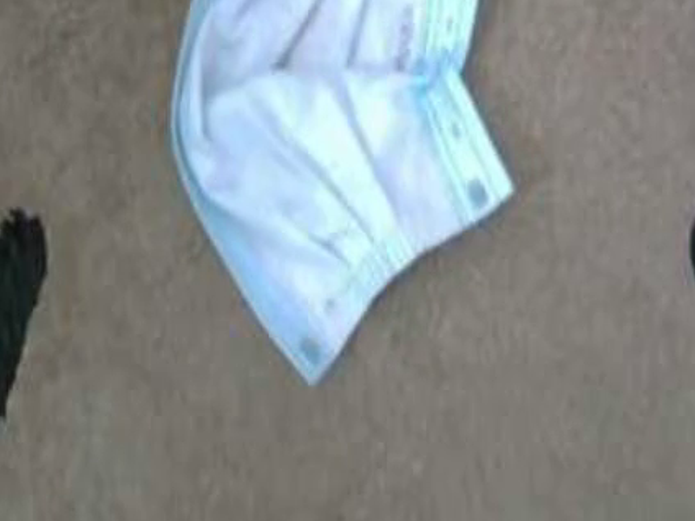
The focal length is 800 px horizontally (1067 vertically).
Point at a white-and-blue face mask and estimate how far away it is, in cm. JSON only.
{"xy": [333, 149], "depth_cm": 27.2}
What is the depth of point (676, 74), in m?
0.26
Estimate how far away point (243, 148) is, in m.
0.28
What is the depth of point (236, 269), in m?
0.28
